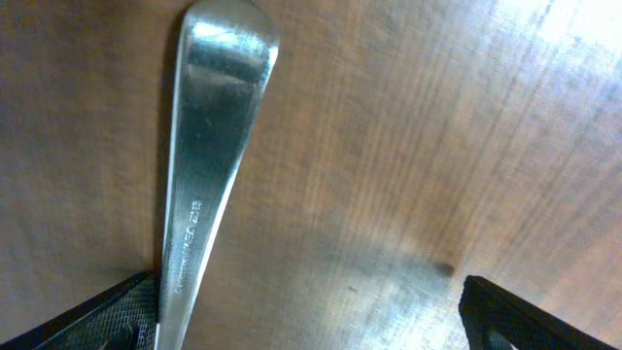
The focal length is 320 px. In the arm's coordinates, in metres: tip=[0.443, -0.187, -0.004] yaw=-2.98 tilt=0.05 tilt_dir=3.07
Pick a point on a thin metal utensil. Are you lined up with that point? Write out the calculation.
Thin metal utensil: at (227, 49)
Going straight down, the gripper lands at: (307, 283)
Gap right in the image ≈ -0.017 m
Gap up in the image ≈ 0.068 m
Image right, in the arm's axes = (cos(yaw), sin(yaw)) = (cos(-2.98), sin(-2.98)) = (-0.987, -0.161)
Image up, in the arm's axes = (-sin(yaw), cos(yaw)) = (0.161, -0.987)
Move = gap right * image right + gap up * image up = -0.017 * (-0.987, -0.161) + 0.068 * (0.161, -0.987) = (0.028, -0.064) m
Goal = tip + move = (0.443, -0.187) + (0.028, -0.064) = (0.471, -0.251) m
Distance to move = sqrt(0.028^2 + (-0.064)^2) = 0.070 m
Lined up (within 0.02 m)? 0.070 >= 0.02, so no
